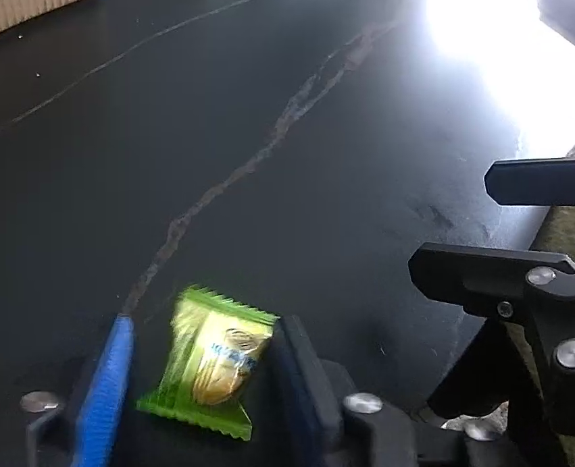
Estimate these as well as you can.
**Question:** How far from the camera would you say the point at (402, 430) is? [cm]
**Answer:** Approximately 7.2 cm.

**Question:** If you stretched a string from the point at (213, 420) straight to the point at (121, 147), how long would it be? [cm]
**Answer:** Best guess: 12.2 cm.

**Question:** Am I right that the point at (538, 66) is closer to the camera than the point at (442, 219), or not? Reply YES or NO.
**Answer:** NO

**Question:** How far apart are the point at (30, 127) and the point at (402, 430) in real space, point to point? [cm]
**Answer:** ~19.5 cm

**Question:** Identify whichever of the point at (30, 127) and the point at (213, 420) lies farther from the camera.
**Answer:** The point at (30, 127) sits farther back.

